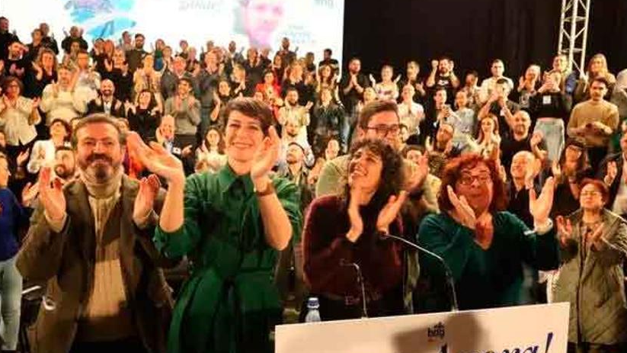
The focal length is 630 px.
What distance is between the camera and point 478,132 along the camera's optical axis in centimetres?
564

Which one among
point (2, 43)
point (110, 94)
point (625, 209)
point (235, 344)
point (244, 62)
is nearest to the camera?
point (235, 344)

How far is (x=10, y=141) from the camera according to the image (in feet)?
16.1

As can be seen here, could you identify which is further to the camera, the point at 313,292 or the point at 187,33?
the point at 187,33

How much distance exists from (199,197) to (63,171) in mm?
578

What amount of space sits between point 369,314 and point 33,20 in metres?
7.47

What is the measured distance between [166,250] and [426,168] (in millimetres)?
1297

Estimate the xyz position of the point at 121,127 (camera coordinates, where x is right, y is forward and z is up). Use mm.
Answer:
(-758, 2506, 192)

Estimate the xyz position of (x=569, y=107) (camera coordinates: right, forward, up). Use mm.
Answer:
(2670, 6574, 722)

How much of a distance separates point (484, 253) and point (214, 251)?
48.3 inches

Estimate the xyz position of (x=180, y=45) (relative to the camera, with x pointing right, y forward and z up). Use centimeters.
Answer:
(-197, 944, 194)

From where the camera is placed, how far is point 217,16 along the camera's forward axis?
10089mm

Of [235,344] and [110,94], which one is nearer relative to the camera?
[235,344]

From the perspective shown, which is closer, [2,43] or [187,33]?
[2,43]

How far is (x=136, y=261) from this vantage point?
8.27 feet

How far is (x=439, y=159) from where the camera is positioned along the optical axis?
3467 millimetres

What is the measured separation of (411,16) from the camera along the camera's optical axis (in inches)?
439

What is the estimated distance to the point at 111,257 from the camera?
8.20 feet

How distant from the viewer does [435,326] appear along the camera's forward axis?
84.2 inches

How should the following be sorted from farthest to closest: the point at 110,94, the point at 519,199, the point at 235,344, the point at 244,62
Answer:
the point at 244,62, the point at 110,94, the point at 519,199, the point at 235,344

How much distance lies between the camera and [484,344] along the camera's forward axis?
87.3 inches

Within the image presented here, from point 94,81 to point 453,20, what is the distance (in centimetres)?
660

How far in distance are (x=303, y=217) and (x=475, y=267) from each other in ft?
2.67
